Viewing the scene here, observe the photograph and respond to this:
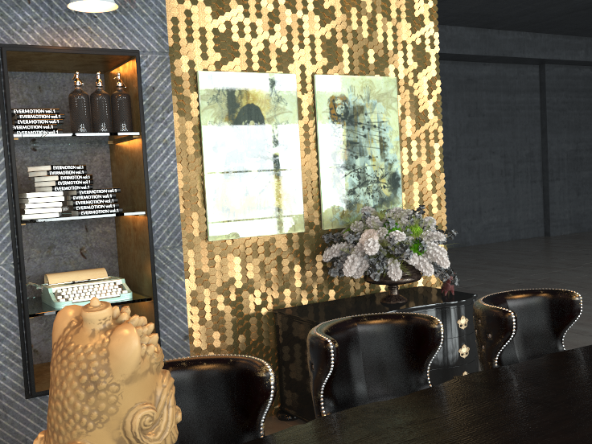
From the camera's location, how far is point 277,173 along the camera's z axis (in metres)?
4.78

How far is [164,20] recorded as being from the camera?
4127mm

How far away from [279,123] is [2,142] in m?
1.78

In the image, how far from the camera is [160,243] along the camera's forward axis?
163 inches

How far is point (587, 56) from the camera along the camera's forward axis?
15541 millimetres

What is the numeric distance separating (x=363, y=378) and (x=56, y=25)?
258 cm

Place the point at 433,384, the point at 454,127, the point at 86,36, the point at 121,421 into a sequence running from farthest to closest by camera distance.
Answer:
the point at 454,127
the point at 433,384
the point at 86,36
the point at 121,421

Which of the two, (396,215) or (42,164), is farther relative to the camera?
(396,215)

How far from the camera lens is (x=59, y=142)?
4277 millimetres

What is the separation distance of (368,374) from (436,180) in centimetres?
327

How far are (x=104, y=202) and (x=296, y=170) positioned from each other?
4.53 feet

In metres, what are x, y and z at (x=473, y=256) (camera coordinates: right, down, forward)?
(3.24, 0.64, 12.96)

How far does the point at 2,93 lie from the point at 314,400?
7.97 ft

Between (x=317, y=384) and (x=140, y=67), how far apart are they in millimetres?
2441

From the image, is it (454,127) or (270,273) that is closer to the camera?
(270,273)

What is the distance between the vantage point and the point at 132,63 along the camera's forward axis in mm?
4045

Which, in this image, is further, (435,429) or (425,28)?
(425,28)

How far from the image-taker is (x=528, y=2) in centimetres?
1198

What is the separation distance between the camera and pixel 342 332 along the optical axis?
2.44m

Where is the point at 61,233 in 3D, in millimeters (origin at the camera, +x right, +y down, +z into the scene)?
(-1449, 73, 4441)

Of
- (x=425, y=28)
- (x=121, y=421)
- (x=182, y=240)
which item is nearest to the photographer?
(x=121, y=421)

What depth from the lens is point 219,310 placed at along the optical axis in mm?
4623

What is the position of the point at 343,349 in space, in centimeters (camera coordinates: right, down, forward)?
(16, 44, 243)
